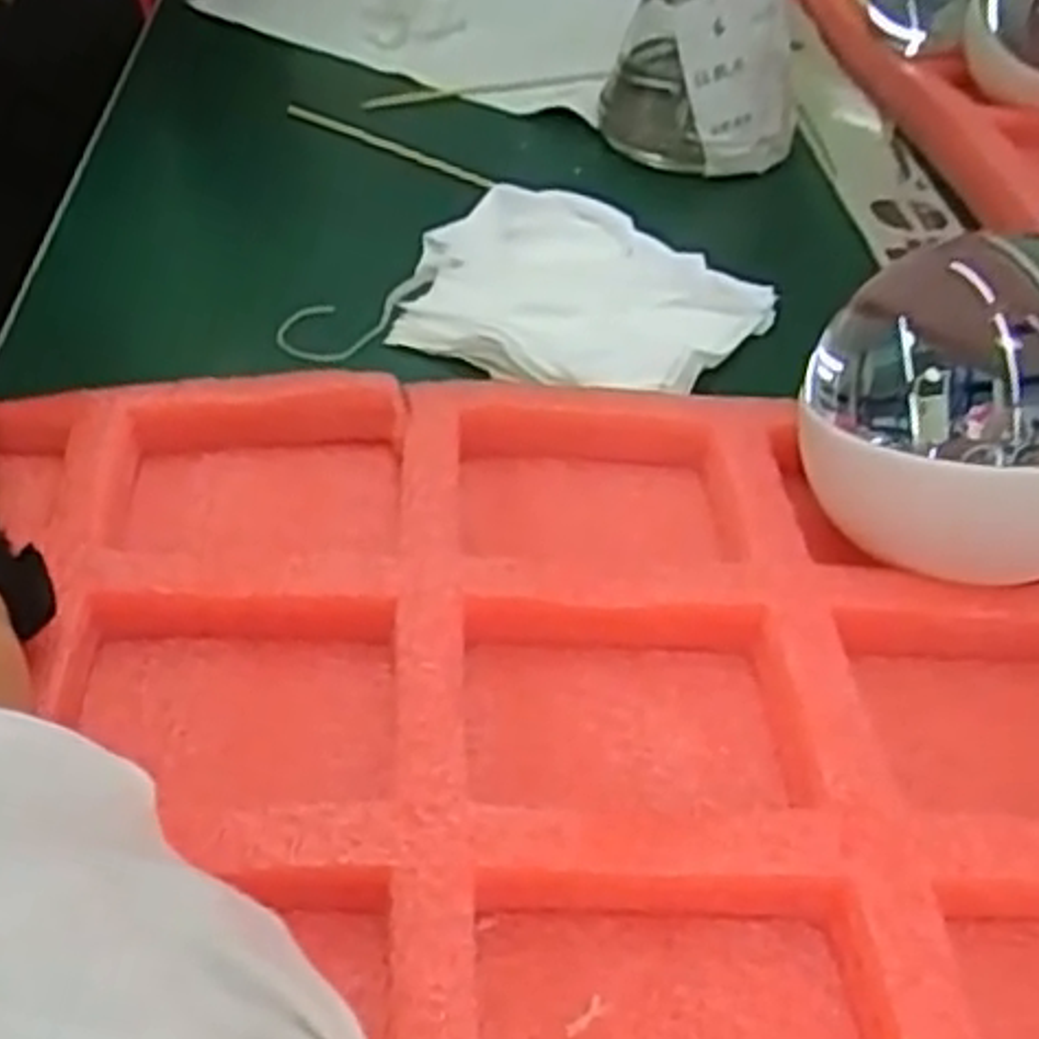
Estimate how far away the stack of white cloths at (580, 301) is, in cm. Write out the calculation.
Opposite edges: (428, 232), (763, 335)
True size ≈ 11.5 cm
Size in pixels = √((763 − 428)² + (335 − 232)²) = 350 px
Focal length ≈ 1240 px
Depth = focal length × true size / size in pixels = 1240 × 11.5 / 350 = 40.7 cm
